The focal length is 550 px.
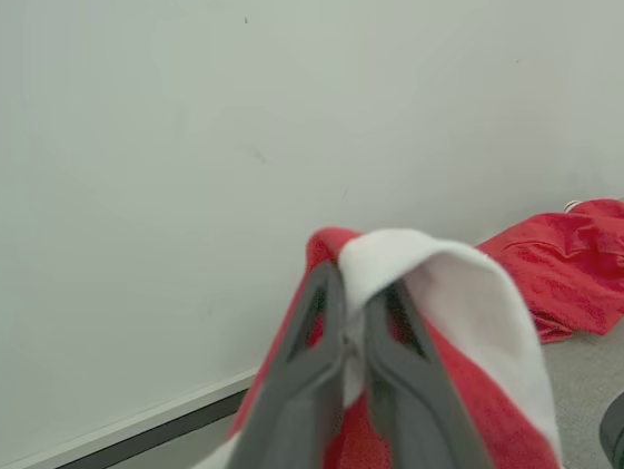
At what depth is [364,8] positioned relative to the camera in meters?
0.740

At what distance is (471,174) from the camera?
1033mm

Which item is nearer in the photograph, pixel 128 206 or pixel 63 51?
pixel 63 51

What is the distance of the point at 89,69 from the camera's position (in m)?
0.569

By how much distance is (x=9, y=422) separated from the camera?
670 mm

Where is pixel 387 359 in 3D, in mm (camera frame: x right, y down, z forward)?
(11, 19, 80)

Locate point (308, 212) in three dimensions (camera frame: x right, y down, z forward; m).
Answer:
(-0.003, -0.034, 0.826)

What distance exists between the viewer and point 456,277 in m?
0.102

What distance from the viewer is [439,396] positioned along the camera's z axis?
0.237ft

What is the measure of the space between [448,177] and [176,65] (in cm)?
56.1

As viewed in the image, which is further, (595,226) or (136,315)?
(136,315)

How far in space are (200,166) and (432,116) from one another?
419 mm

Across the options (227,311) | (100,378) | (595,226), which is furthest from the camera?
(227,311)

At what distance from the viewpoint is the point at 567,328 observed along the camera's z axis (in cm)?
52.1

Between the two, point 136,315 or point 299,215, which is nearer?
point 136,315

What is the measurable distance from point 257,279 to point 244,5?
0.380m

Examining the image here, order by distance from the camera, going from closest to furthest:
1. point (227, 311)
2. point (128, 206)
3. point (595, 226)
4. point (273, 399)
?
point (273, 399) → point (595, 226) → point (128, 206) → point (227, 311)

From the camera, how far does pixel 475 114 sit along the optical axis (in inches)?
38.15

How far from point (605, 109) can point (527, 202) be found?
0.321 metres

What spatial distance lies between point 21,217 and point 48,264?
64 millimetres

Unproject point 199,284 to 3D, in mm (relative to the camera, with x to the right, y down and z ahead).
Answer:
(-153, 69, 757)

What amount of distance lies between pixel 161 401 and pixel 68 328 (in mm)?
199

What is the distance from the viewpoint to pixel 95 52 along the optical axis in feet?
1.860
